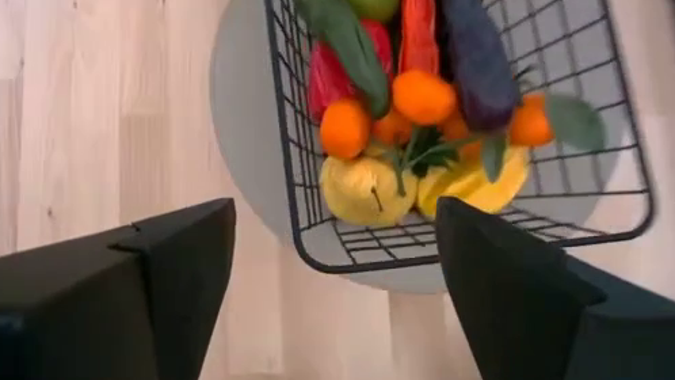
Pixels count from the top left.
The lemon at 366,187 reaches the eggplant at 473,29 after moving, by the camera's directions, 2.7 inches right, 4.2 inches up and 0.8 inches back.
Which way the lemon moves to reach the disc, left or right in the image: left.
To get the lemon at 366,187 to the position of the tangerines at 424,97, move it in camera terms 1.3 inches right, 2.4 inches up and 1.0 inches back.
